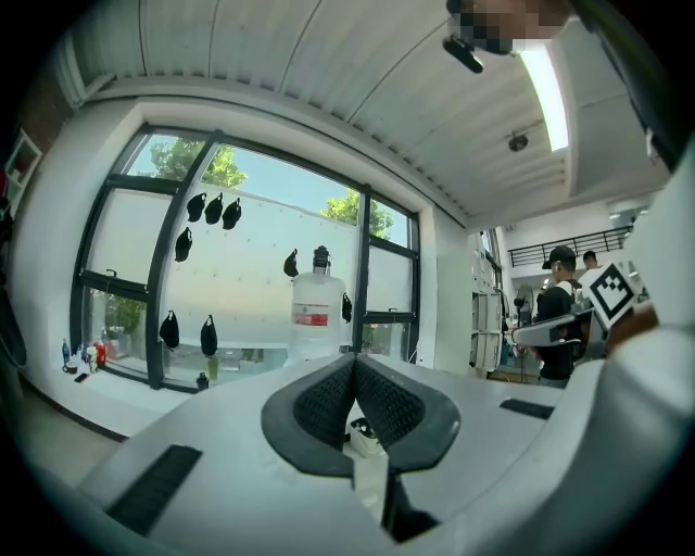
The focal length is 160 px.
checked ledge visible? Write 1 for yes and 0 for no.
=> 0
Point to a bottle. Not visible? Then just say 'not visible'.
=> [317, 315]
